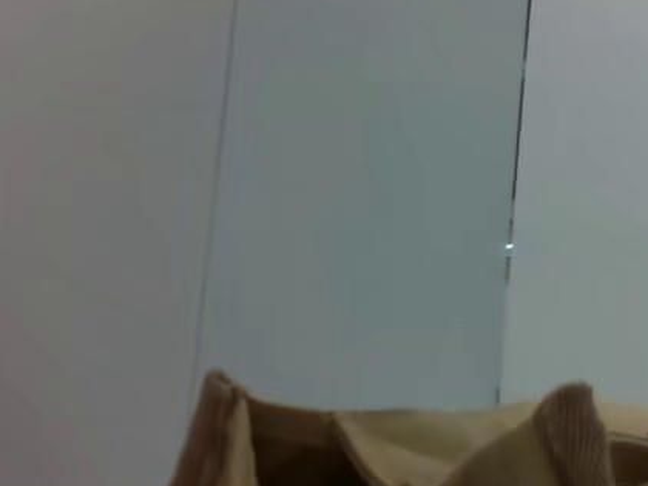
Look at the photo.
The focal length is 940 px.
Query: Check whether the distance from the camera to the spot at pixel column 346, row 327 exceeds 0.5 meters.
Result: yep
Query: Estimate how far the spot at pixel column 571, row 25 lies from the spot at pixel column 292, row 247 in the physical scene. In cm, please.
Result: Estimated: 45.5 centimeters.
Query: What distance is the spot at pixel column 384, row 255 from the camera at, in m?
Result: The camera is 0.852 meters from the spot at pixel column 384, row 255.
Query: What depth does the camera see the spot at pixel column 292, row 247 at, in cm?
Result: Looks like 74.7 centimeters.
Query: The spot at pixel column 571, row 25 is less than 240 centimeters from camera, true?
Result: yep
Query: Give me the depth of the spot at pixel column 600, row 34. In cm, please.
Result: That's 98.6 centimeters.
